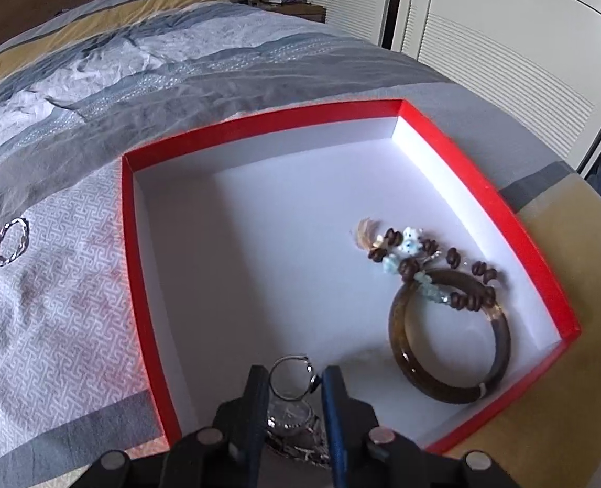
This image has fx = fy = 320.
Operator: How far does the camera sit from the spot at <239, 222>?
Robot: 7.4 inches
Operator: Figure out whether the spot at <374, 472> or the spot at <141, 406> is nearer the camera.
Robot: the spot at <374, 472>
Operator: Taking the spot at <286, 430> as the reference, how far behind it is the spot at <444, 334> in depth?
Robot: 1.5 inches
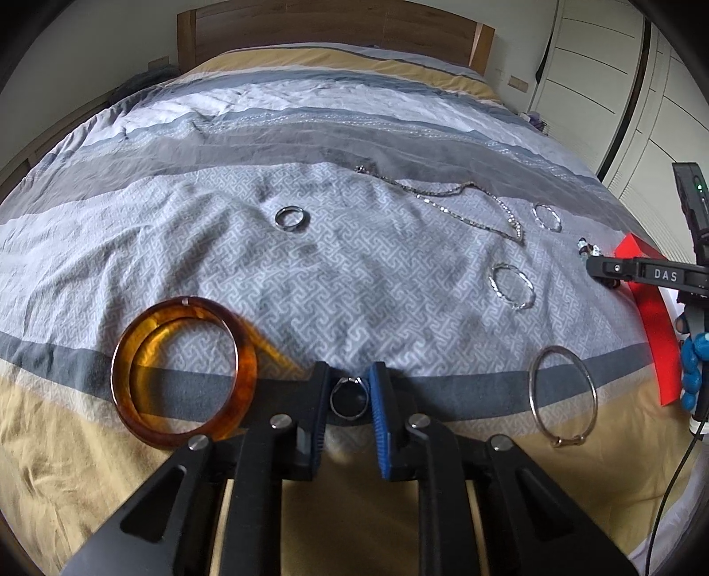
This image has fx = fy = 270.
Operator: How far does the camera sit from the spot at <421, 173>?
Robot: 9.2 inches
Operator: Figure out whether the spot at <284, 350> or the spot at <444, 229> is nearer the camera.
Robot: the spot at <284, 350>
Operator: Taking the spot at <305, 476> as the reference, how far behind it is the spot at <321, 279> in depth?
Robot: 3.1 inches
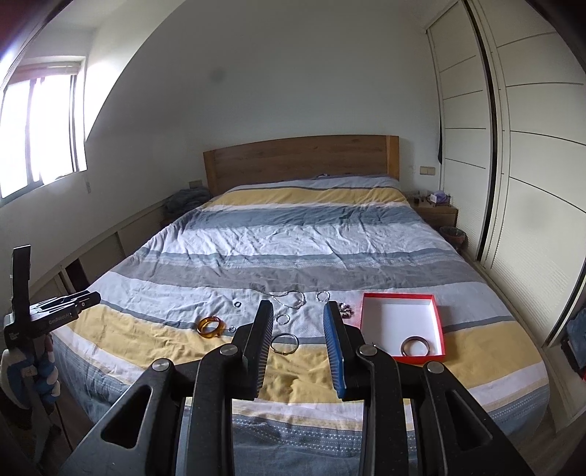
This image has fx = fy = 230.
Operator: How far does the camera sit from the spot at <302, 117>?
Robot: 70.7 inches
Operator: Figure out whether the spot at <180, 214> or the spot at <424, 242> is nearer the camera.
Robot: the spot at <424, 242>
Operator: Taking the spot at <248, 304> as the reference, how far behind it is the spot at <173, 162> in depth?
Robot: 53.7 inches
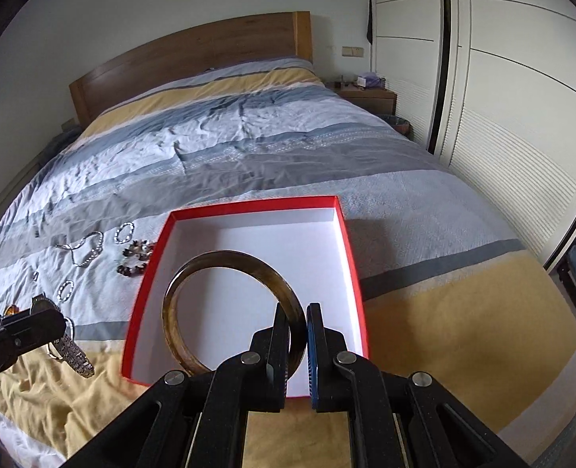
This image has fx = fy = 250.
Operator: How far does the camera sit from the spot at <414, 377>?
Robot: 2.5 inches
Operator: Figure out whether the spot at <134, 77> or the spot at <129, 227> is nearer the camera.
Robot: the spot at <129, 227>
Operator: Taking the spot at <362, 218> as the reference, how far behind it is the spot at <167, 68> in depth?
Robot: 37.1 inches
